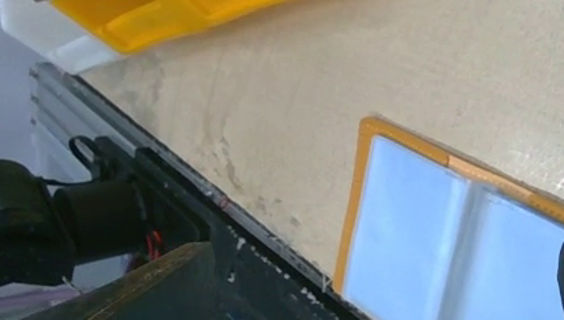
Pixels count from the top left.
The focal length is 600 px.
Estimate the distance that separates the point at column 37, row 256 and the point at column 216, row 246.
a: 12.0 centimetres b: 24.8 centimetres

a

Estimate the distance that separates the point at column 115, row 174 and the point at column 368, row 44.
a: 58.3 centimetres b: 33.1 centimetres

b

Estimate the distance that separates the point at column 410, row 126 and the point at column 122, row 230.
a: 29.2 centimetres b: 2.9 centimetres c: 6.2 centimetres d: 13.5 centimetres

a

Can you tell if the point at column 320, row 17 is more than 10 centimetres away from the camera?
a: No b: Yes

b

In this picture, how far from the camera is the point at column 122, row 230?
a: 21.9 centimetres b: 74.4 centimetres c: 32.9 centimetres d: 49.5 centimetres

d

